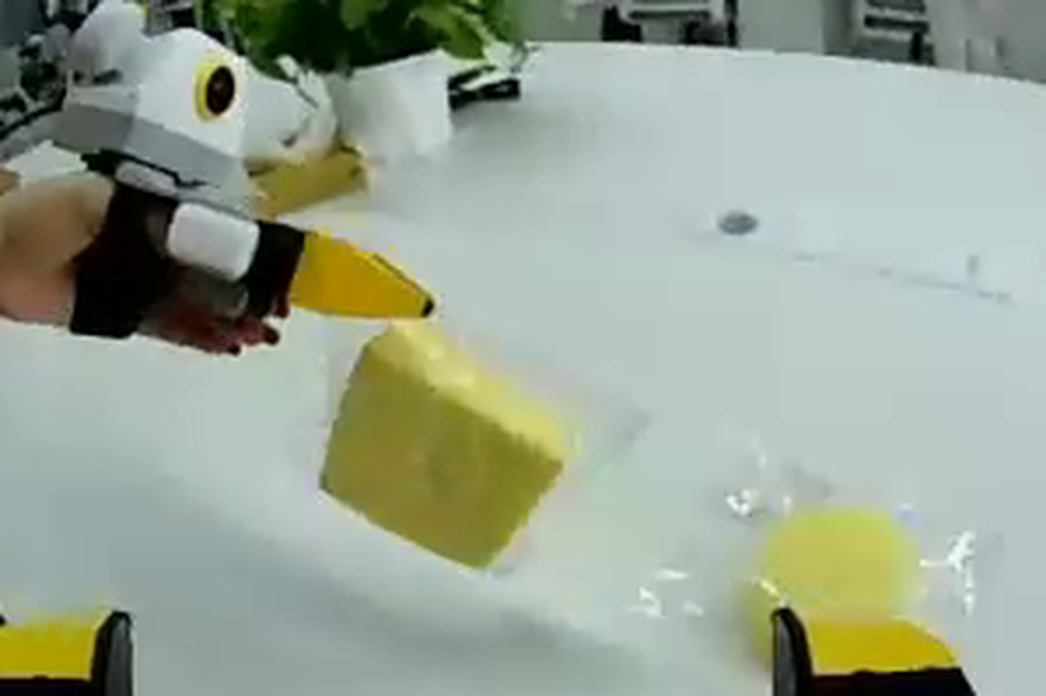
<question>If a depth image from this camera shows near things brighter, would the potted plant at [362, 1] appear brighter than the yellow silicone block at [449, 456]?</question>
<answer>no</answer>
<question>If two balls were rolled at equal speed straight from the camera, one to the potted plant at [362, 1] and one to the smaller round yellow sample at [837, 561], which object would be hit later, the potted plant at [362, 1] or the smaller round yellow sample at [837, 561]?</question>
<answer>the potted plant</answer>
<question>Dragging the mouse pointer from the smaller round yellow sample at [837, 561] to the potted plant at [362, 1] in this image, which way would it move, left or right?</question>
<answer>left</answer>
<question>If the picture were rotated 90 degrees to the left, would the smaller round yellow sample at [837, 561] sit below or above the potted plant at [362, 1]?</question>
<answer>above</answer>
